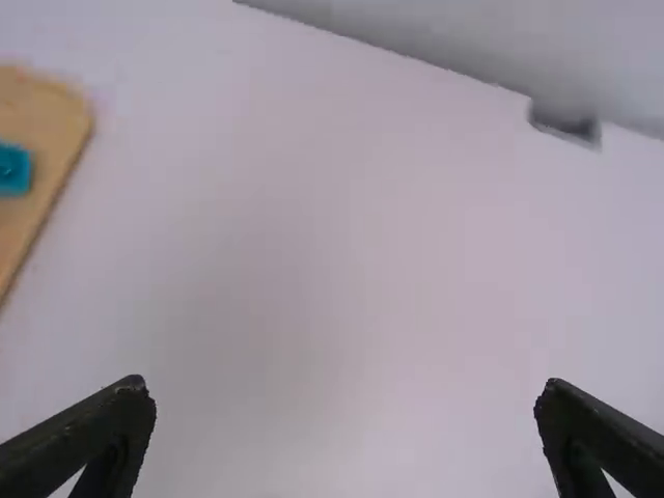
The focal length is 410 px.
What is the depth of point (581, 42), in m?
0.307
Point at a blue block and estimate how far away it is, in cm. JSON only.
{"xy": [11, 169], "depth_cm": 27.4}
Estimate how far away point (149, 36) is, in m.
0.321
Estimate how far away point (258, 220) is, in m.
0.296
